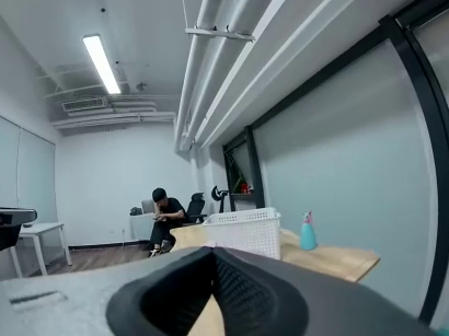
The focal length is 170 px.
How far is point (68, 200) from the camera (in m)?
3.11
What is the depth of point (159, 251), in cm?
216.9
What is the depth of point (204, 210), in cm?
348.5
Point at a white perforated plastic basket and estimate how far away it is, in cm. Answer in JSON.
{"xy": [254, 229], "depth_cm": 69.5}
